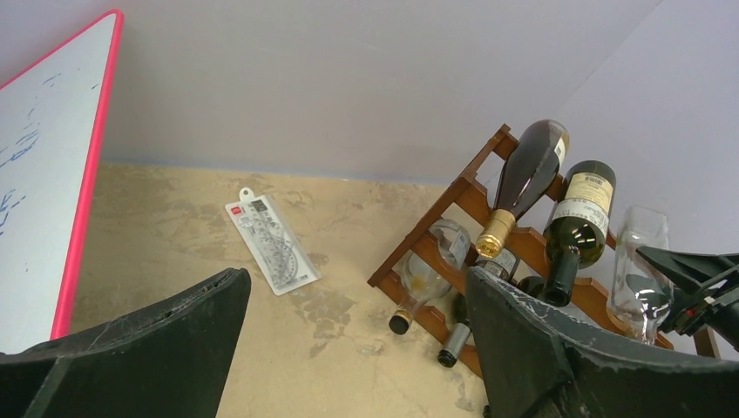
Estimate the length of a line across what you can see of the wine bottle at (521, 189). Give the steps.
Physical size: about 5.8 cm
Opposite edges: (500, 174), (536, 200)
Apparent size = sqrt((536 - 500)^2 + (200 - 174)^2) = 44 px
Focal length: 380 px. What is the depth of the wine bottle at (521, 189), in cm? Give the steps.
Distance from the camera = focal length * physical size / apparent size = 380 * 5.8 / 44 = 50.1 cm
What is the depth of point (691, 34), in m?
0.66
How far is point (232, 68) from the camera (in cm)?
49.8
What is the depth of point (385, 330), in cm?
58.4
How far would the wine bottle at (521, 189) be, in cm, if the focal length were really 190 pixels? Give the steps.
Distance from the camera = focal length * physical size / apparent size = 190 * 5.8 / 44 = 25.0 cm
